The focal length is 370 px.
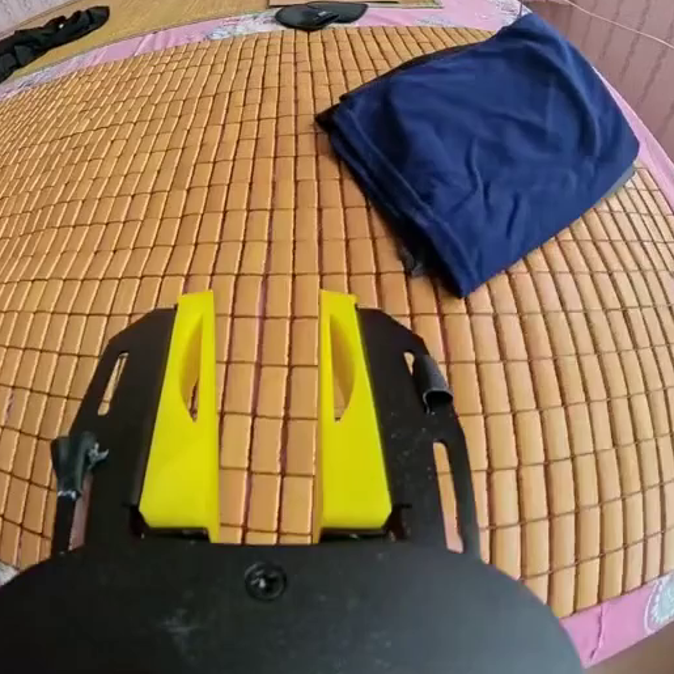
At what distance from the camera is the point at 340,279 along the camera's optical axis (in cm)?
32.0

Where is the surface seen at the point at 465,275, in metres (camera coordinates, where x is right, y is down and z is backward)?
(0.112, -0.051, -0.309)

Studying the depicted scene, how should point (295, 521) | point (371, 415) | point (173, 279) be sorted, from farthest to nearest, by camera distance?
point (173, 279), point (295, 521), point (371, 415)

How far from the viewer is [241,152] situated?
389 millimetres

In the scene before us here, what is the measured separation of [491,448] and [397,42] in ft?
2.112

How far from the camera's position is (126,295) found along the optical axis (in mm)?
309

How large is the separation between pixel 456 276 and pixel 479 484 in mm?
166

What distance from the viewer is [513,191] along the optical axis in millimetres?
322

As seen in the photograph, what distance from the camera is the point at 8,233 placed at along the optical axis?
1.129ft

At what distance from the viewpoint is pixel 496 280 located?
12.53 inches

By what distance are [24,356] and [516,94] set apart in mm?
590

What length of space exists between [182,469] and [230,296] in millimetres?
262

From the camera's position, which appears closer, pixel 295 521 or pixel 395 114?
pixel 295 521

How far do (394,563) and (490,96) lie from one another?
430mm

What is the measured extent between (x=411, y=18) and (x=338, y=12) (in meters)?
0.154

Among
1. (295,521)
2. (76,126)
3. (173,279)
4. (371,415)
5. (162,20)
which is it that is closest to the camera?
(371,415)

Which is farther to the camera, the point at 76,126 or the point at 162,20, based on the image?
the point at 162,20

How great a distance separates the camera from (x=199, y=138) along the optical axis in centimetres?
40.3

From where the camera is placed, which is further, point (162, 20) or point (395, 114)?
point (162, 20)

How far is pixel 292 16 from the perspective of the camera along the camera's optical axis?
551mm

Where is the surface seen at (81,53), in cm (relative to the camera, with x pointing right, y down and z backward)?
(-61.3, -70.6, -58.0)

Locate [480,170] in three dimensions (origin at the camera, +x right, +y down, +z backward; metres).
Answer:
(0.145, -0.155, -0.322)

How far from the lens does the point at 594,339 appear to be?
11.62 inches
